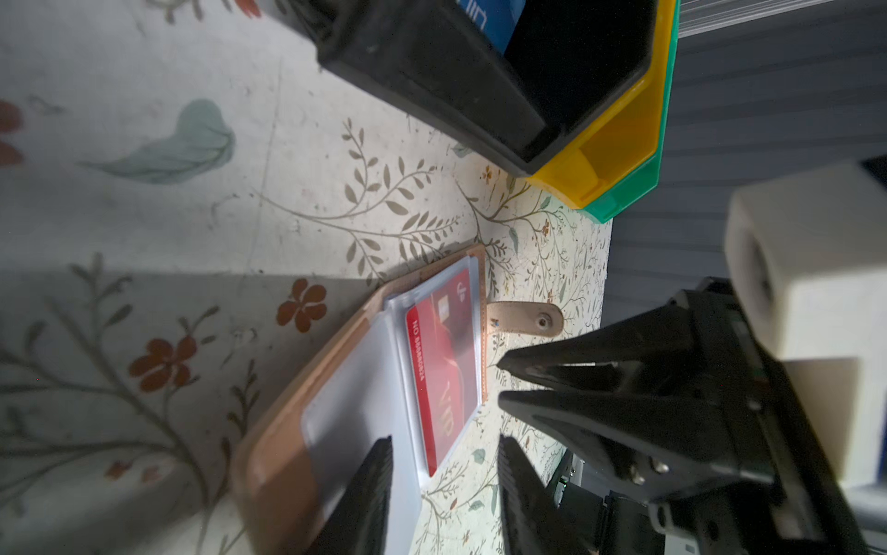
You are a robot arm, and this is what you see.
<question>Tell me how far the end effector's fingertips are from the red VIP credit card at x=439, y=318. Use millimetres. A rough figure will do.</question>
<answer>59 millimeters.</answer>
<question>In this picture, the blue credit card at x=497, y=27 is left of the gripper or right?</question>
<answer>Right.</answer>
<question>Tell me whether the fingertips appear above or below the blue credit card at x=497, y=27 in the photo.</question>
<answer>Below.</answer>
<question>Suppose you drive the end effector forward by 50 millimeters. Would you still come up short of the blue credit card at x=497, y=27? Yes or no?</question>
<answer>Yes.</answer>
